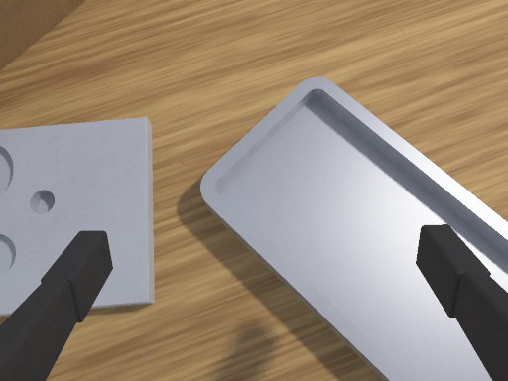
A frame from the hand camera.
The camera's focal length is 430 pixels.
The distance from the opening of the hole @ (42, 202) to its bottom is 0.7 cm.
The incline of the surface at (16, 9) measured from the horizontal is 90 deg.
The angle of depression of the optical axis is 73 deg.
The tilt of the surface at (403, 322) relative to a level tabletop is 0 deg.
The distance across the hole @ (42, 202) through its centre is 1.1 cm.
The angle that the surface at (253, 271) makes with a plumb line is 90 deg.
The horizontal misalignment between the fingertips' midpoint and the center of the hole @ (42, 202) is 10.5 cm.
